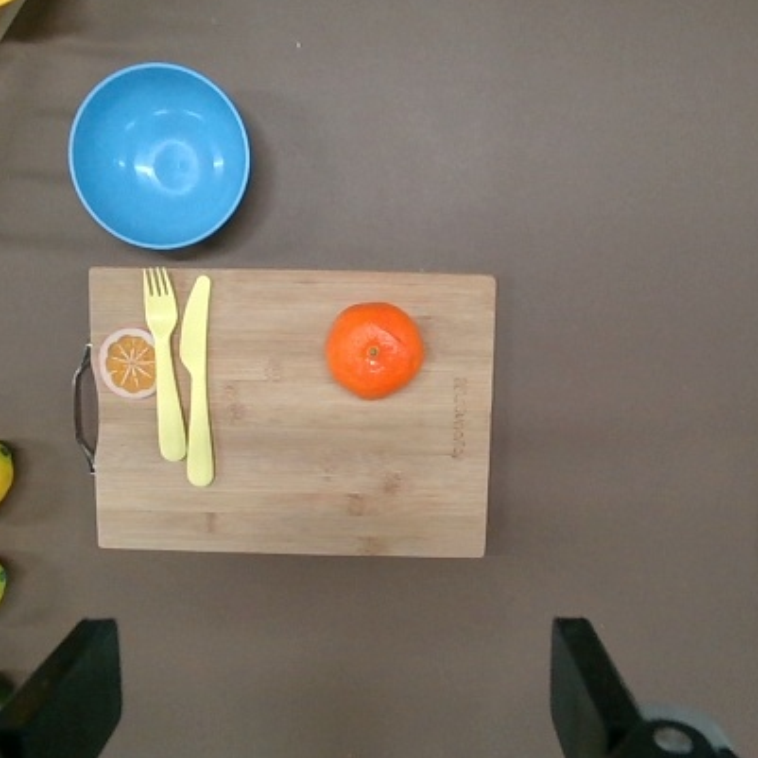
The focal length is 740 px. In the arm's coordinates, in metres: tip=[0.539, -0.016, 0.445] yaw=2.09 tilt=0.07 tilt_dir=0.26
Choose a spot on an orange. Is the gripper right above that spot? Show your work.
Orange: pixel (375, 348)
Going straight down, the gripper lands at: (380, 359)
Offset right in the picture: about -0.004 m
Offset up in the picture: about 0.008 m
Picture right, in the arm's axes = (cos(yaw), sin(yaw)) = (cos(2.09), sin(2.09)) = (-0.496, 0.868)
Picture up, in the arm's axes = (-sin(yaw), cos(yaw)) = (-0.868, -0.496)
Move = offset right * picture right + offset up * picture up = -0.004 * (-0.496, 0.868) + 0.008 * (-0.868, -0.496) = (-0.005, -0.007) m
Target = tip + move = (0.539, -0.016) + (-0.005, -0.007) = (0.534, -0.023) m
Distance to move = sqrt((-0.005)^2 + (-0.007)^2) = 0.009 m
Lined up (within 0.02 m)? 0.009 < 0.02, so yes
